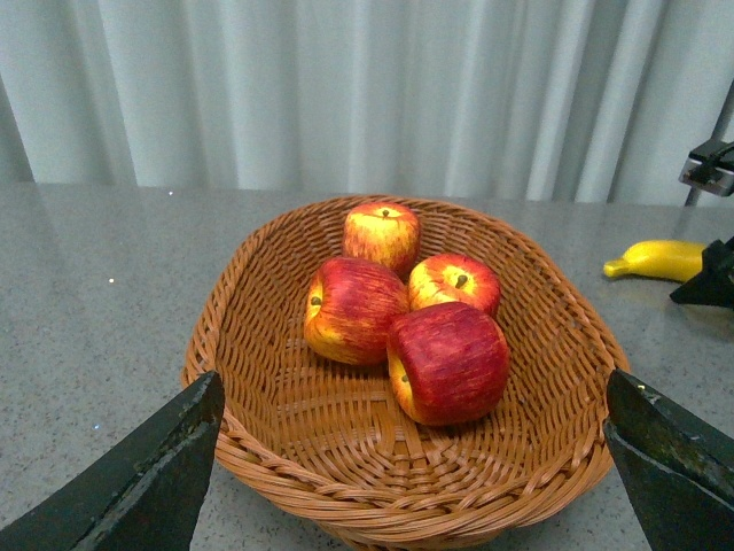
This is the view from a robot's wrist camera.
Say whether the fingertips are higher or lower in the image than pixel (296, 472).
In the image, the fingertips appear higher than pixel (296, 472).
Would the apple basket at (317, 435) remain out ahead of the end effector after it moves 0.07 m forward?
yep
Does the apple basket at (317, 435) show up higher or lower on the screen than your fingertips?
In the image, the apple basket at (317, 435) appears lower than the fingertips.
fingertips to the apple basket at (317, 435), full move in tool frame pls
Move 1.5 in to the left, 5.4 in down and 4.2 in forward.
